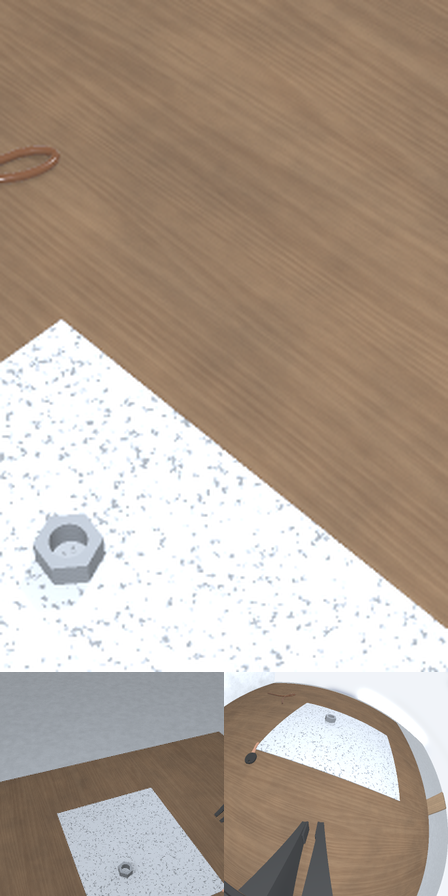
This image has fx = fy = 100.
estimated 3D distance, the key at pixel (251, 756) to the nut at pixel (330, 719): 195 millimeters.
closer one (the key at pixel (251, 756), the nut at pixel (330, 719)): The key.
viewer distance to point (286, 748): 154 millimeters.
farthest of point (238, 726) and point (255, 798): Point (238, 726).
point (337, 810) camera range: 139 millimeters.
